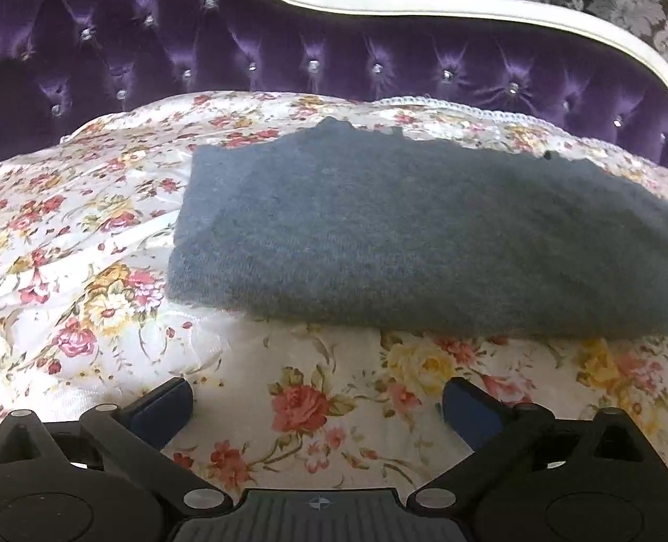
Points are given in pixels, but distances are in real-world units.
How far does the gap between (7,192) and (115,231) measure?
7.88 inches

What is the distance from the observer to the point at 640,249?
0.610ft

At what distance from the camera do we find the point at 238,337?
147 millimetres

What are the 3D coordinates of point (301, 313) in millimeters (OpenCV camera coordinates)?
(-13, 17, 158)

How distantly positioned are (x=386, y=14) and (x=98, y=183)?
1.414 ft

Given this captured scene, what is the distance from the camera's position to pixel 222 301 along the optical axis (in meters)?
0.161

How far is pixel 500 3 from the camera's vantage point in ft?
1.376

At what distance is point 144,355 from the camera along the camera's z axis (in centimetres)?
13.8

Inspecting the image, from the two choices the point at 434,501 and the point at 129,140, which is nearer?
the point at 434,501

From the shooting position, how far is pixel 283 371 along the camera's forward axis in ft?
0.445

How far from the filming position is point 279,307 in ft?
0.523

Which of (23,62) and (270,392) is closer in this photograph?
(270,392)

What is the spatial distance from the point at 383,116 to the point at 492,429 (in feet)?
1.202

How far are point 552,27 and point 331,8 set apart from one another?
315mm

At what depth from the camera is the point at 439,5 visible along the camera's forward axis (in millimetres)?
442

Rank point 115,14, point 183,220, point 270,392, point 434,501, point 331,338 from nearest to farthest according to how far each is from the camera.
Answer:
point 434,501 < point 270,392 < point 331,338 < point 183,220 < point 115,14

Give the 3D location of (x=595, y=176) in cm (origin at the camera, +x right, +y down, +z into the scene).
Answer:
(24.3, -9.1, 29.9)

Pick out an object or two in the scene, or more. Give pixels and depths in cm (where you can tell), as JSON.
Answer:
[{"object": "floral bedspread", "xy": [59, 258], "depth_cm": 19.1}, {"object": "purple tufted headboard", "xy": [270, 48], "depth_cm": 48.5}, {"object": "grey knitted cloth", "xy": [408, 237]}]
